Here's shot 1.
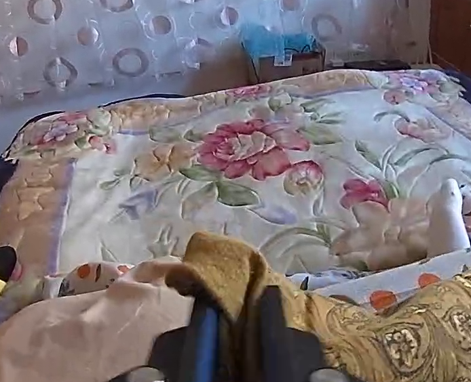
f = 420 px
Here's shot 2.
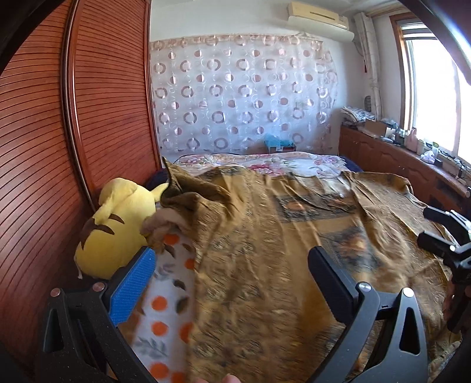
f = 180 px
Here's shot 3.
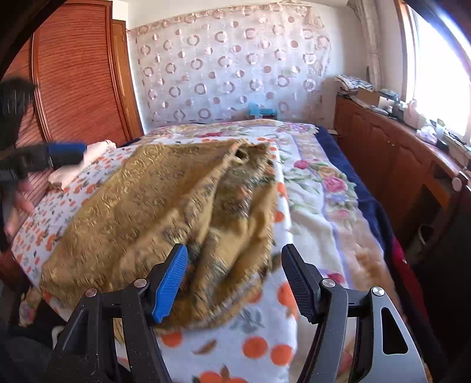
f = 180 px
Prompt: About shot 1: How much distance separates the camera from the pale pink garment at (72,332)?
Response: 0.21 metres

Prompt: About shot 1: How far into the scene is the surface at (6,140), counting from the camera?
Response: 1.82 metres

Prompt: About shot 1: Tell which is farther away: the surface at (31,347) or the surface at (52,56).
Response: The surface at (52,56)

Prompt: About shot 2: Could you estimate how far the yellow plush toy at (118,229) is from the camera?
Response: 0.44 metres

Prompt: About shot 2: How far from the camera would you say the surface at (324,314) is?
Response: 0.15 metres

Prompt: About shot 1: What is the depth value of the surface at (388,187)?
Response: 0.80 metres

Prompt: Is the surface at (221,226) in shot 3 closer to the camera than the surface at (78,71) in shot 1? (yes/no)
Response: Yes

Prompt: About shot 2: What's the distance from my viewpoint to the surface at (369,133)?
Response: 1.45 metres

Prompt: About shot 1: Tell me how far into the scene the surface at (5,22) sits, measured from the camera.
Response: 1.54 metres

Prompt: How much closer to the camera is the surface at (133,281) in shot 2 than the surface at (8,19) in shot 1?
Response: 1.46 metres

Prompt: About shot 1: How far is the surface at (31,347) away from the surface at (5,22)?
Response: 1.80 metres

